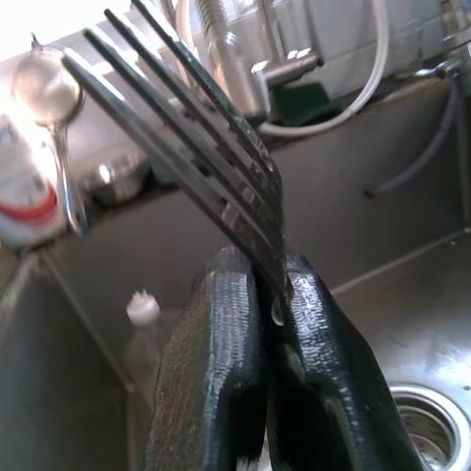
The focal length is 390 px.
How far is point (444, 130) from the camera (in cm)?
47.6
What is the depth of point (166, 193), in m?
0.424
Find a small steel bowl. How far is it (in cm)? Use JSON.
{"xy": [118, 179], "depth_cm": 42.0}
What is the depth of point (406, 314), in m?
0.469
